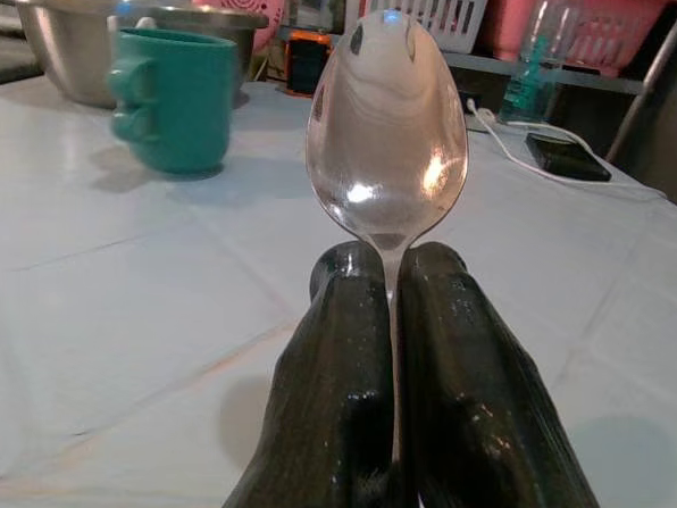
Which of the two, the surface at 536,149 or the surface at 276,14, is further from the camera?
the surface at 276,14
Is the camera closer to the surface at 201,306 than to the surface at 499,114?
yep
How far does the camera sit from the surface at 525,232? No need to be exact. Don't use digits.
three hundred forty-five millimetres
